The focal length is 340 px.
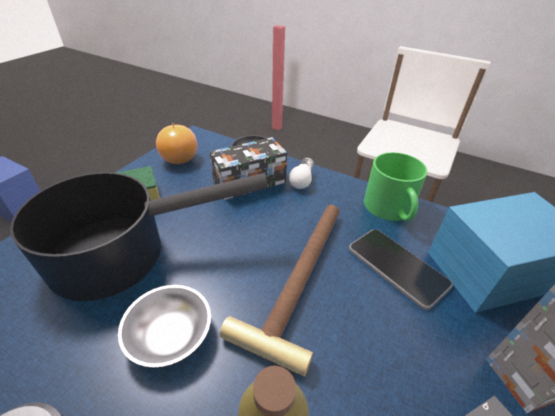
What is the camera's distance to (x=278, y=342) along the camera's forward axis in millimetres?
393

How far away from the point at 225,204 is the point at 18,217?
11.82 inches

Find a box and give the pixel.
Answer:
[250,162]

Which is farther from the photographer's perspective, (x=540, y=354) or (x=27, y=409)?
(x=540, y=354)

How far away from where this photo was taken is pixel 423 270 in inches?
19.69

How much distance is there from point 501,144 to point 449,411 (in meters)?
2.573

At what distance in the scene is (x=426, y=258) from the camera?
0.530 meters

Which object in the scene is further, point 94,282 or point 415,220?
point 415,220

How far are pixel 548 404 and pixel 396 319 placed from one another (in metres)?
0.172

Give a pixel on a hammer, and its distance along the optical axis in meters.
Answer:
(284, 308), 0.427 meters

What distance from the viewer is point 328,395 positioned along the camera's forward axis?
0.375 m

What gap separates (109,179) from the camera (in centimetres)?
52.7

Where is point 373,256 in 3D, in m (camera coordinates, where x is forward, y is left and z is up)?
(0.518, -0.147, -0.075)

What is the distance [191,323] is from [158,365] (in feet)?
0.237

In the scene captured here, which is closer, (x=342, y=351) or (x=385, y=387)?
(x=385, y=387)

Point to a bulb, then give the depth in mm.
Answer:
[302, 174], 627 mm

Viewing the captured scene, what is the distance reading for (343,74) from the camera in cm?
270.2

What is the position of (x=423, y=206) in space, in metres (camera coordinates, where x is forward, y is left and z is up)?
(0.624, -0.269, 0.002)

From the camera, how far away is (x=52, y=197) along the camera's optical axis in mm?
500

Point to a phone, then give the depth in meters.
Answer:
[402, 269], 0.501 meters

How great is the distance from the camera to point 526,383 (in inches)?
14.14
